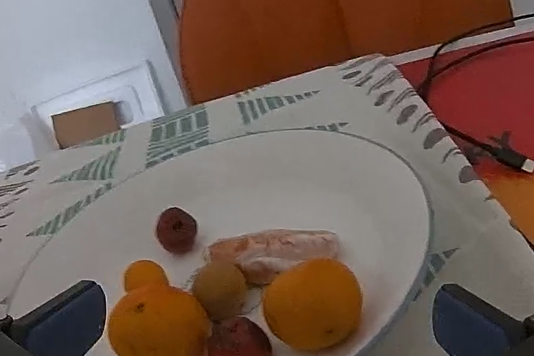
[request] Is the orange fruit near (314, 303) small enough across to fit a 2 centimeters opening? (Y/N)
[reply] N
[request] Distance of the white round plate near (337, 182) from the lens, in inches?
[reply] 10.4 inches
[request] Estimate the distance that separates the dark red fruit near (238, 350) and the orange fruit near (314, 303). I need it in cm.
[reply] 3.6 centimeters
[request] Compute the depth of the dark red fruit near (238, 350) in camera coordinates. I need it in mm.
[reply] 188 millimeters
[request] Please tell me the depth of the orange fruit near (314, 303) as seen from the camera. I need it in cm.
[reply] 18.2 centimeters
